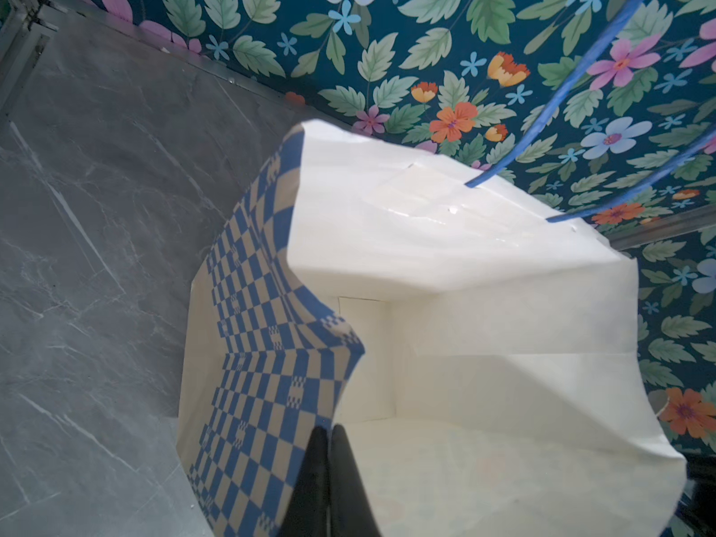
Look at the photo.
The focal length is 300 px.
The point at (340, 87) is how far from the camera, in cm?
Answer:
approximately 47.1 cm
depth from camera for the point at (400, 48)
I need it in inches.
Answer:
approximately 16.5 in
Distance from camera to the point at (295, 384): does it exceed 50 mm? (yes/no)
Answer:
yes
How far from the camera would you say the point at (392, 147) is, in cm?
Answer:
approximately 13.3 cm
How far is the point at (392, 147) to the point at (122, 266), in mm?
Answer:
approximately 325 mm
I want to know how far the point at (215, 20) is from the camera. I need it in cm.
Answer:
approximately 38.5 cm
